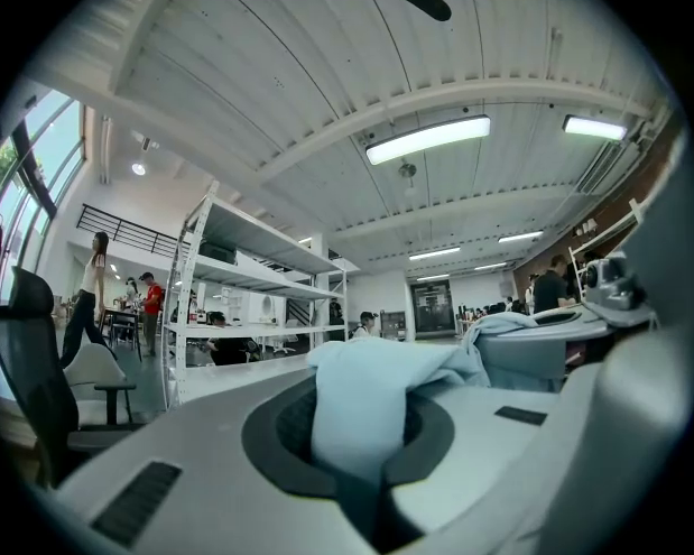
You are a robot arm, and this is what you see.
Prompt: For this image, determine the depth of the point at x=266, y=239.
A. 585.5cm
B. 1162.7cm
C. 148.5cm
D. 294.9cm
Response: C.

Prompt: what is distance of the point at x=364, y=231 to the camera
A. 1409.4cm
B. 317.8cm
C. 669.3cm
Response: B.

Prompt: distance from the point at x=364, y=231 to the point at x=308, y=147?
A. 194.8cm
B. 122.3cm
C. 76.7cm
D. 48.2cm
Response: A.

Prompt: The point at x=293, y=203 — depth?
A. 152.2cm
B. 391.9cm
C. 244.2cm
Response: C.

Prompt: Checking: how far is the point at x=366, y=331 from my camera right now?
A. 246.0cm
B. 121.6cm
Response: A.

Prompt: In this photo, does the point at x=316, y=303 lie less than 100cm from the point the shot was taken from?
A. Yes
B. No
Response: B.

